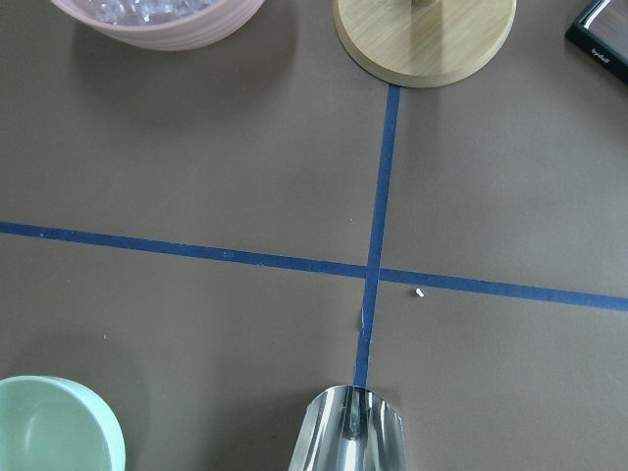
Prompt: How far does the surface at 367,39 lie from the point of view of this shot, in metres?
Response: Close to 0.373 metres.

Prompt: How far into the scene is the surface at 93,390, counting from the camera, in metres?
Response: Close to 0.376 metres.

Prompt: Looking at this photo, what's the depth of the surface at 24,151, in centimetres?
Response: Around 40.5 centimetres.

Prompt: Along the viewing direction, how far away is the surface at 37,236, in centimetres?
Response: Around 39.6 centimetres.

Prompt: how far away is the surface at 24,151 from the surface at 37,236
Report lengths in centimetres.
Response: Approximately 7.9 centimetres.

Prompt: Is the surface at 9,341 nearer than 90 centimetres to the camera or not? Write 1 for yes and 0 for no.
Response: 1

